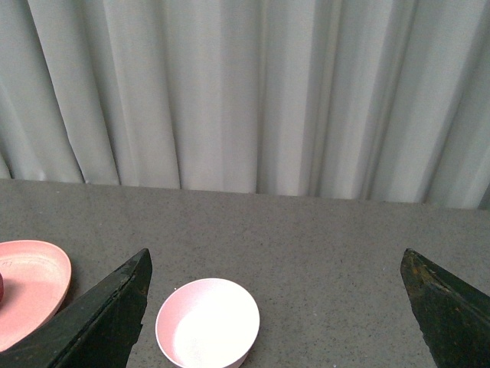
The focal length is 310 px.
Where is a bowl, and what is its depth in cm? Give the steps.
Location: (208, 321)
Edge pixels: (156, 323), (259, 323)
Size in the image = 259 − 156 = 103 px
True size ≈ 12.4 cm
Depth = focal length × true size ÷ size in the image = 310 × 12.4 ÷ 103 = 37.3 cm
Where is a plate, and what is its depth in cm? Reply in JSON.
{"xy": [34, 266], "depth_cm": 48.1}
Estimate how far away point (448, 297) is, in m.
0.08
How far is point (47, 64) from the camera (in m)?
0.56
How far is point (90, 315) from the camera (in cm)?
6.9
